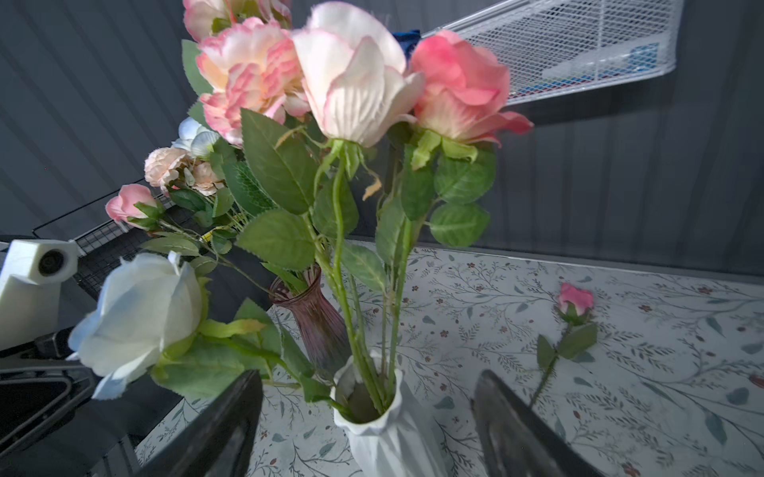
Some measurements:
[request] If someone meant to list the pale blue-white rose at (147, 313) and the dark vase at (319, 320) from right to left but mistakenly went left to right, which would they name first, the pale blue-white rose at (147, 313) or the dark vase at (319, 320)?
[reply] the pale blue-white rose
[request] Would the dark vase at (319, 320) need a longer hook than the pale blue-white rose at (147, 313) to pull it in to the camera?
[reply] yes
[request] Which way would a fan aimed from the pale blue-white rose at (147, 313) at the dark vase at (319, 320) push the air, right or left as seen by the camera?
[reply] right
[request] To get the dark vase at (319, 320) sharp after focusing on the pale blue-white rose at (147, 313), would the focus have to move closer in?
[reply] no
